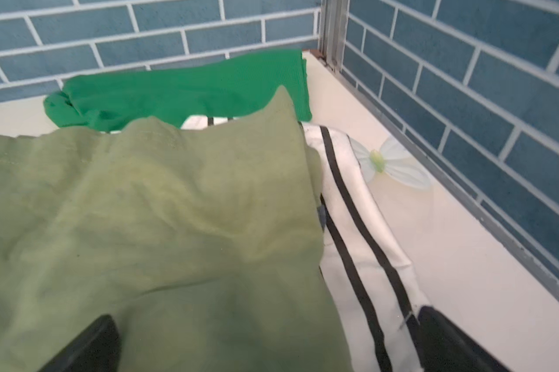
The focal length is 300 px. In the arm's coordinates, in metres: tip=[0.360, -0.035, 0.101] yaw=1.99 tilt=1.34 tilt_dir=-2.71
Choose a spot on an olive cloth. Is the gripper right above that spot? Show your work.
Olive cloth: at (96, 230)
Going straight down, the gripper lands at: (268, 347)
Gap right in the picture ≈ -0.087 m
Gap up in the picture ≈ 0.050 m
Picture right, in the arm's axes = (cos(yaw), sin(yaw)) = (cos(1.99), sin(1.99)) = (-0.407, 0.913)
Picture up, in the arm's axes = (-sin(yaw), cos(yaw)) = (-0.913, -0.407)
Move = gap right × picture right + gap up × picture up = -0.087 × (-0.407, 0.913) + 0.050 × (-0.913, -0.407) = (-0.010, -0.100) m
Target = tip + move = (0.360, -0.035) + (-0.010, -0.100) = (0.350, -0.135) m
Distance to move = √((-0.010)² + (-0.100)²) = 0.100 m
Lined up (within 0.02 m)? 0.100 ≥ 0.02, so no
